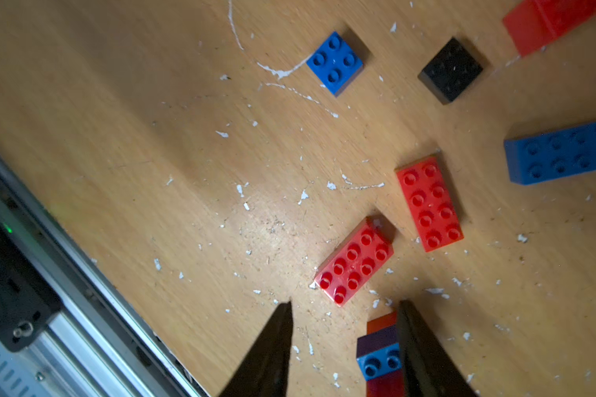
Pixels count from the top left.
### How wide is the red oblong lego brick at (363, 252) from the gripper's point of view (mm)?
33mm

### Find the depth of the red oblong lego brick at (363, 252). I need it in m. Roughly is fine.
0.21m

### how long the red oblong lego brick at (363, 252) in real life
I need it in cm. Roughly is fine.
6cm

